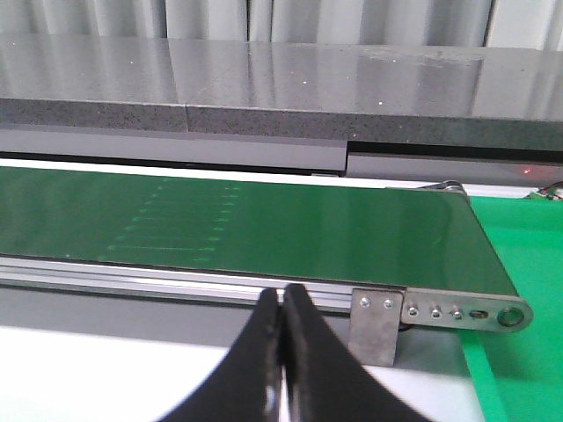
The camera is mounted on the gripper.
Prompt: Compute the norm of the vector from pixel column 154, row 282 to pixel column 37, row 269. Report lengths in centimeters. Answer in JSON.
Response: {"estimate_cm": 8.9}

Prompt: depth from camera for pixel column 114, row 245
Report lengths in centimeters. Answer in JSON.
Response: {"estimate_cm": 33.3}

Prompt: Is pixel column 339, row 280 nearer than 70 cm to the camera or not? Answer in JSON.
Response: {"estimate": true}

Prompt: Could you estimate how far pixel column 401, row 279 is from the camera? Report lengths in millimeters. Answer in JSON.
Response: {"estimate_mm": 294}

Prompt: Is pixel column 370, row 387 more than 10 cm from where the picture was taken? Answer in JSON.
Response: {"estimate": false}

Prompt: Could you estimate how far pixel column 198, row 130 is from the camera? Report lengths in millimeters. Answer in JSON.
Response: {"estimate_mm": 603}

